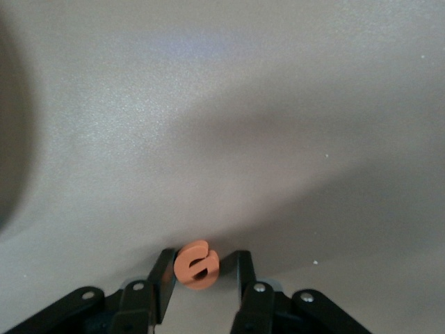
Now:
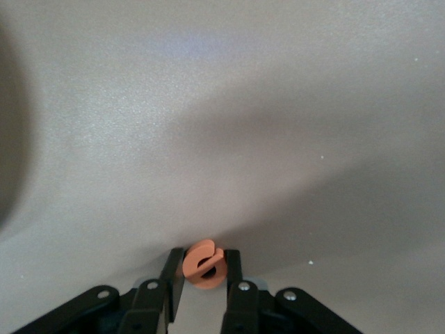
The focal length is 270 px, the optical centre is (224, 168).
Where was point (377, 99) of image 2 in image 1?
[383, 97]
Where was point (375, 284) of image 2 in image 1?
[381, 285]
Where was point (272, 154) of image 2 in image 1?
[276, 152]
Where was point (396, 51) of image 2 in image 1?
[402, 49]
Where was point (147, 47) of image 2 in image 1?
[151, 45]
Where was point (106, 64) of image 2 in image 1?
[109, 62]
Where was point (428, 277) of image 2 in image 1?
[435, 278]
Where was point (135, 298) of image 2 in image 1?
on the gripper
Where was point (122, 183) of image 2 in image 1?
[125, 182]
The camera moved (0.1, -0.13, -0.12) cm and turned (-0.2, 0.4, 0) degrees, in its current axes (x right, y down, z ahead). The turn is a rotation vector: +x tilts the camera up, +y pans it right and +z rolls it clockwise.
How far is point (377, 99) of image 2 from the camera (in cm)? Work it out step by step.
Match in image 1: (383, 97)
Lens distortion: small
Corrected for the turn = (383, 97) rotated by (0.2, -0.4, 0) degrees = (381, 96)
Shift in x = 381 - 377 = 4 px, too small to triangulate
Depth by eye ≈ 13.8 cm
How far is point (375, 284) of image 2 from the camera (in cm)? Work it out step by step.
Match in image 1: (381, 285)
Lens distortion: small
Corrected for the turn = (381, 285) rotated by (0.2, -0.4, 0) degrees = (378, 283)
Shift in x = 378 - 375 = 3 px, too small to triangulate
Depth by eye ≈ 15.8 cm
